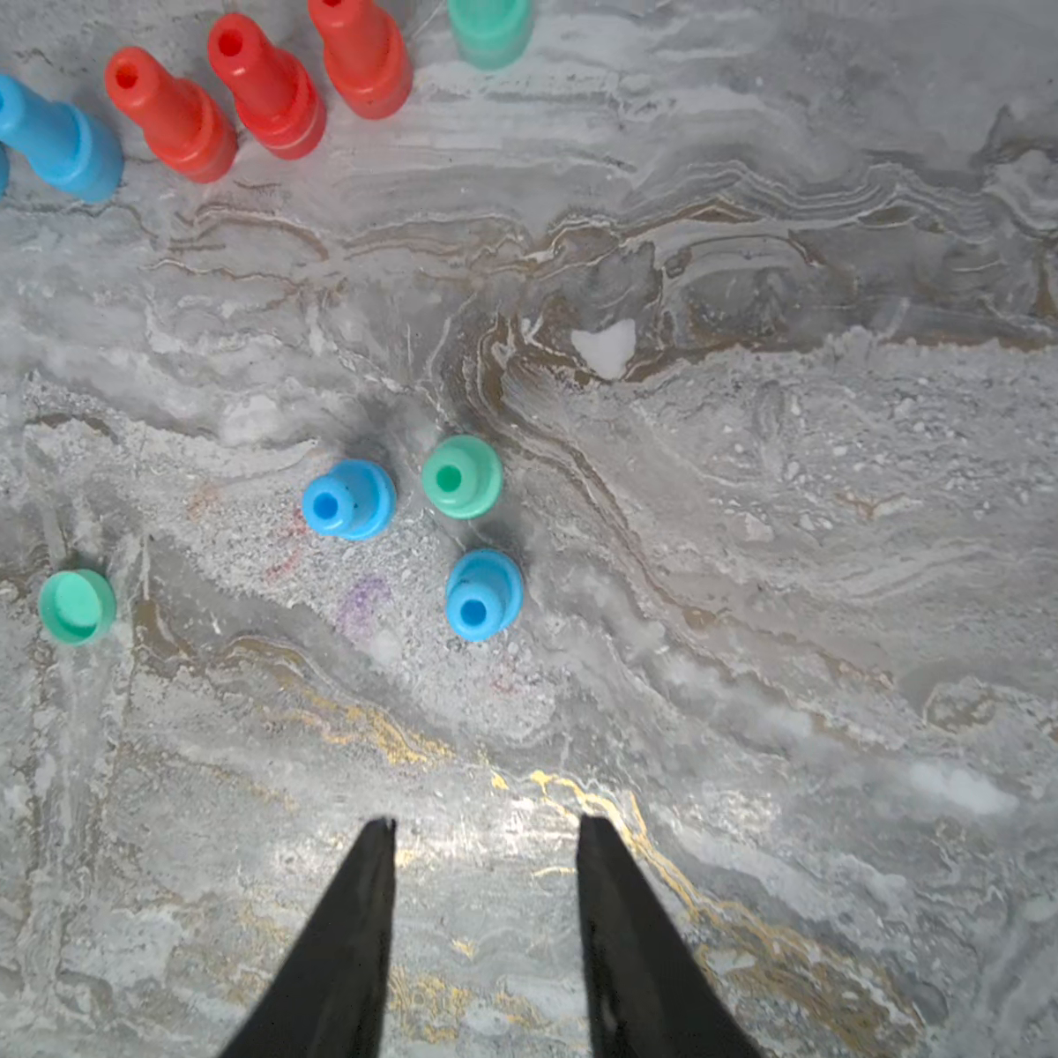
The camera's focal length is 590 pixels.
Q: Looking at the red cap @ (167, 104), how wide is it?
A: It's about 2.3 cm across.
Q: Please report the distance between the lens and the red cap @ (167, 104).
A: That's 18.2 cm.
